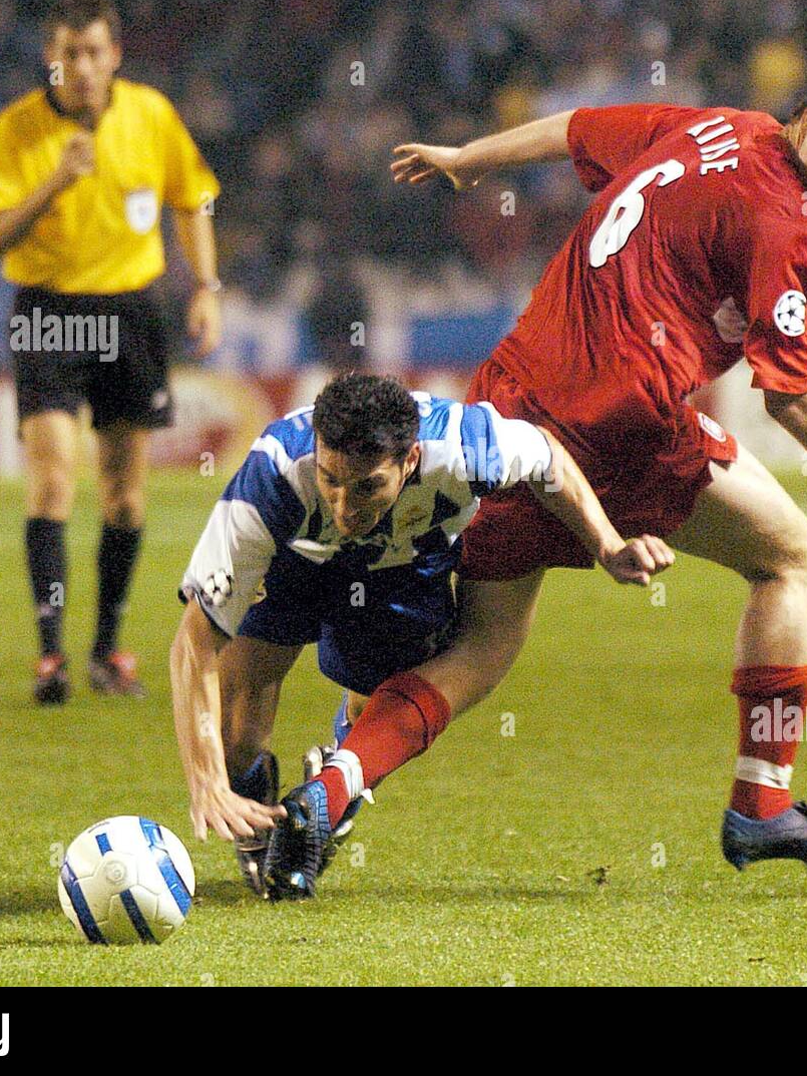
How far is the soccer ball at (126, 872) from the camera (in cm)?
737.1
